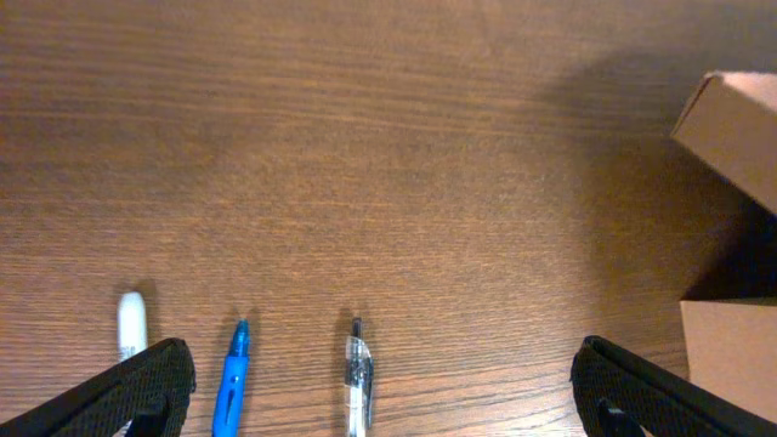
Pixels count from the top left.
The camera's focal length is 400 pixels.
**Question:** How far does the hand need to go straight ahead to be even with the blue pen near x=236, y=363? Measure in millimetres. A rough figure will do. Return JSON.
**Answer:** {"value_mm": 66}

**Question:** How far does the hand need to go straight ahead to be even with the box near x=726, y=125? Measure in millimetres. A rough figure will do. Return JSON.
**Answer:** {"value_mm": 142}

**Question:** is the blue pen near x=236, y=363 on the gripper's right side
Return JSON.
**Answer:** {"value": false}

